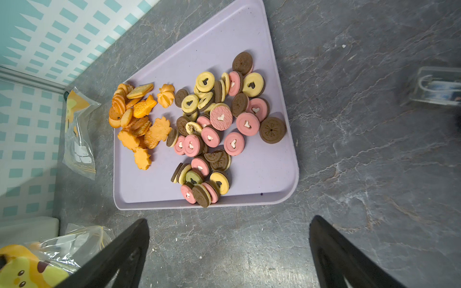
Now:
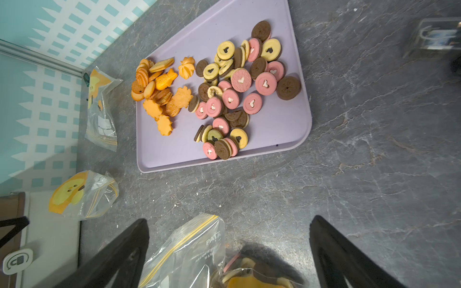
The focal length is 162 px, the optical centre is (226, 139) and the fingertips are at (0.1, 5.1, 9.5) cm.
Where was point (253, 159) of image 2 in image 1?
[235, 207]
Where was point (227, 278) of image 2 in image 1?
out of view
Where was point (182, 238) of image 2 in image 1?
out of view
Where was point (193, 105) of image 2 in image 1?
[172, 139]
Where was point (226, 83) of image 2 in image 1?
[205, 119]
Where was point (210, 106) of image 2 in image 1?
[188, 144]
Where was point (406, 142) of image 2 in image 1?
[408, 207]
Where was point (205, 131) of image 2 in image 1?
[183, 172]
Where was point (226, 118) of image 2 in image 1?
[205, 158]
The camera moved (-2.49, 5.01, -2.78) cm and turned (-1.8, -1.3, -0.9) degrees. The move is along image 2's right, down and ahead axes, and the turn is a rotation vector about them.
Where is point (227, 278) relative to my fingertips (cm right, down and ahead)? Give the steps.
In image 1: out of view, so can't triangulate
Depth by eye ≈ 21.3 cm
Right of the camera ≈ 0.1 cm
Down from the camera ≈ 17.1 cm
Offset = (right, down, depth) − fingertips = (0.1, 17.1, 21.3) − (0.1, 5.1, 9.5) = (0.0, 12.0, 11.8) cm
Would the fingertips close on that exact spot? no
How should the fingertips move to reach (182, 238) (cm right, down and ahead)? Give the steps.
In image 1: out of view, so can't triangulate
Depth by eye ≈ 22.2 cm
Right of the camera ≈ -6.0 cm
Down from the camera ≈ 12.7 cm
Offset = (right, down, depth) − fingertips = (-6.0, 12.7, 22.2) − (0.1, 5.1, 9.5) = (-6.1, 7.6, 12.7) cm
Would the fingertips close on that exact spot? no
